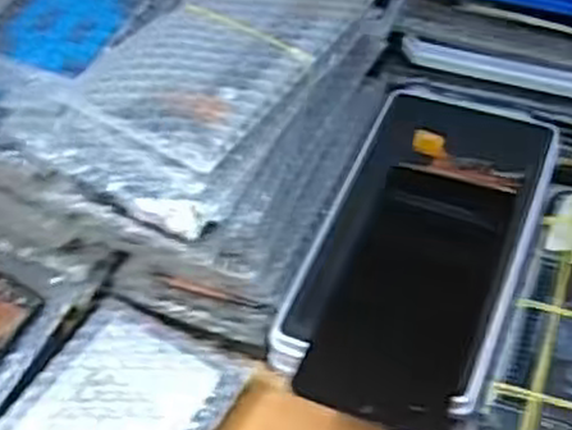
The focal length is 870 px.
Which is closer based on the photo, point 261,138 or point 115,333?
point 261,138

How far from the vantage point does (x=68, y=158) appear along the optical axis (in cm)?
37.9

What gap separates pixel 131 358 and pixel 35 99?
0.447 ft

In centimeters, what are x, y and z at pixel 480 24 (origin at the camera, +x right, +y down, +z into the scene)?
(11.1, -10.9, 49.5)

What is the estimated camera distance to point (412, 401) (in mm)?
384

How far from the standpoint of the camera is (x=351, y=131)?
1.586ft

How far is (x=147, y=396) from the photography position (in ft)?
1.396

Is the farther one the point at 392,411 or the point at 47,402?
the point at 47,402

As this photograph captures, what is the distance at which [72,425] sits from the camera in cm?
41.4

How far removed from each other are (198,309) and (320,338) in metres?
0.083

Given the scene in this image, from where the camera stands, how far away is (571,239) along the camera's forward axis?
0.438 meters

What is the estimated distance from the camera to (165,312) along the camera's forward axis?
0.466 metres

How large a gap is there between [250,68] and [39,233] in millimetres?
156

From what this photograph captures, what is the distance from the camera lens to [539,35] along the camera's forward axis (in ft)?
1.600

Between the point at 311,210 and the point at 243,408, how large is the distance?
0.108 metres

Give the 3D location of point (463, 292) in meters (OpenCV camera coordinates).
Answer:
(0.084, 0.036, 0.410)

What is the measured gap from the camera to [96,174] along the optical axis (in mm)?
373

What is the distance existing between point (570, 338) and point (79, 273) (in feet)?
0.825

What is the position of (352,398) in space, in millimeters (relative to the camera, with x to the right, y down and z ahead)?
(29, 80, 383)

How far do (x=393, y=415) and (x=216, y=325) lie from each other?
4.93 inches

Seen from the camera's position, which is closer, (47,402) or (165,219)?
(165,219)
